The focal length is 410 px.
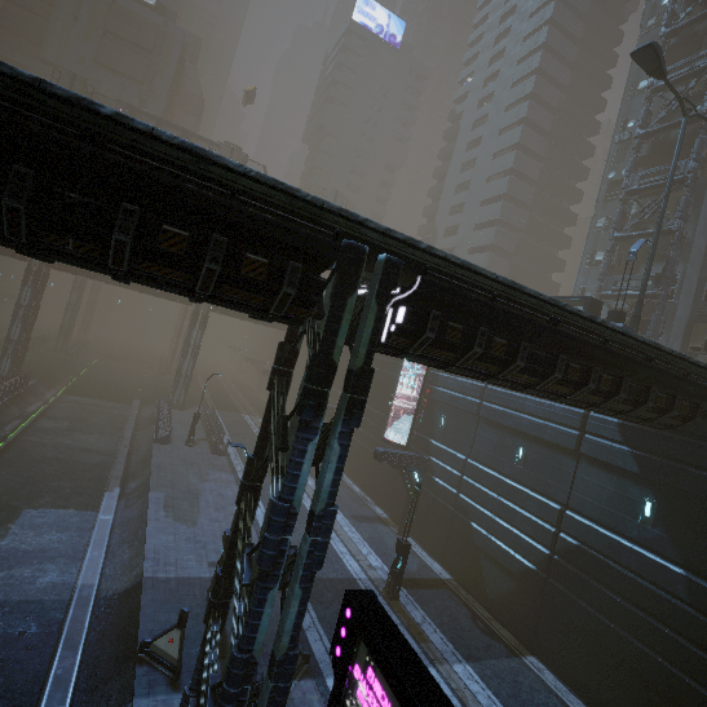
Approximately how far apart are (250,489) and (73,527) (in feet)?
45.8

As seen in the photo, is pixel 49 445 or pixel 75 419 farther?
pixel 75 419

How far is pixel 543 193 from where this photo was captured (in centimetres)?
5011

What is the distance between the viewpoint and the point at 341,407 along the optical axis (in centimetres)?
858

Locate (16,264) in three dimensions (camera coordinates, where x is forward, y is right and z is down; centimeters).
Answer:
(6746, -5567, -1485)

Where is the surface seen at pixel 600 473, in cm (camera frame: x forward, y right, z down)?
(1644, 967, 467)

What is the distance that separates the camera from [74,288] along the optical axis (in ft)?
171

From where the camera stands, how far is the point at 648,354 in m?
11.6

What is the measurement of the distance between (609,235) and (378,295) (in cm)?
2985

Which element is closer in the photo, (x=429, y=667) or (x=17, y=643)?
(x=17, y=643)

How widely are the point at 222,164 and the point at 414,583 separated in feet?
66.8

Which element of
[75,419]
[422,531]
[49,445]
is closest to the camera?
[422,531]

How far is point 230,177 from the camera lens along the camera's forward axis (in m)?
6.51

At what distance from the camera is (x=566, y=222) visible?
167 feet

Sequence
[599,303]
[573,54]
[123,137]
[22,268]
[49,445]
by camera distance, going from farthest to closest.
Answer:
[22,268]
[573,54]
[49,445]
[599,303]
[123,137]

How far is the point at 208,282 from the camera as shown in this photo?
22.7ft

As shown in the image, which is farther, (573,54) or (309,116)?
(309,116)

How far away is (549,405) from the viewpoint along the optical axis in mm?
18832

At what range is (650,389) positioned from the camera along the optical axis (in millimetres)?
12027

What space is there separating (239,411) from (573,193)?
157 ft

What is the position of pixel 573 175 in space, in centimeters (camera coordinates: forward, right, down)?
(5082, 2735, -2231)

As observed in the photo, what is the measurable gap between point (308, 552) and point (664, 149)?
37.0 metres

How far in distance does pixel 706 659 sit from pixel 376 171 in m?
73.3
